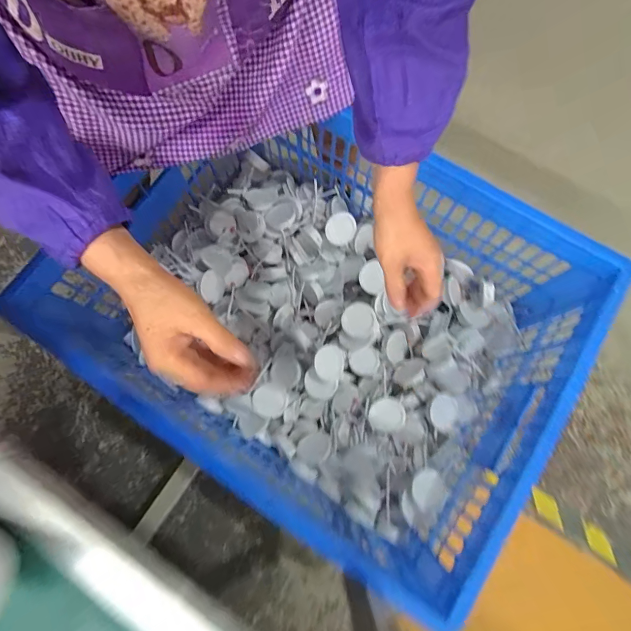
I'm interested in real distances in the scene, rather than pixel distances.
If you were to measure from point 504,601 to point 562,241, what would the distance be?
84.1cm

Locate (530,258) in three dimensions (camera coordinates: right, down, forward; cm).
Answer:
(39.3, -10.3, 68.5)

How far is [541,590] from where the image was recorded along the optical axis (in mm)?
845

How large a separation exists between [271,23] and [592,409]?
1076 millimetres

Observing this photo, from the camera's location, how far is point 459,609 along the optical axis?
47.5cm

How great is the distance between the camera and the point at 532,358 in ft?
2.328

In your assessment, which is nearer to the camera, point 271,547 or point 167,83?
point 167,83

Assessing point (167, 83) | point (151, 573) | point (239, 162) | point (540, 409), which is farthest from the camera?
point (239, 162)

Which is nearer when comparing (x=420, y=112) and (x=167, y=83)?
(x=420, y=112)

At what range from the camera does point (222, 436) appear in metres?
0.673

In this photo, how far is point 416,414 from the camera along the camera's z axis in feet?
2.504

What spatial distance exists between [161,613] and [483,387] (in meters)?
0.711

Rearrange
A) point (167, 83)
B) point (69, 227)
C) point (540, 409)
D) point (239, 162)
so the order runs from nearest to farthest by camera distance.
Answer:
point (69, 227) → point (167, 83) → point (540, 409) → point (239, 162)

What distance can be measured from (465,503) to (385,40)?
0.635m

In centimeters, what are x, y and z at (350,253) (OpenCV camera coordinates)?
(8.1, -14.2, 86.3)

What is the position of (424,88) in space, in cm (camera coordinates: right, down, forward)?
(9.1, -18.8, 31.5)

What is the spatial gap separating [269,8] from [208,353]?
0.421m

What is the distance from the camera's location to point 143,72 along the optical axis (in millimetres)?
470

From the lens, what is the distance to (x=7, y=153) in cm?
26.8

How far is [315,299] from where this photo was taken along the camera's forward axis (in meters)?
0.903

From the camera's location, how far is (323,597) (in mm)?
817

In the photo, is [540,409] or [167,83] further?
[540,409]

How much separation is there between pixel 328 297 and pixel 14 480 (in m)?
0.717
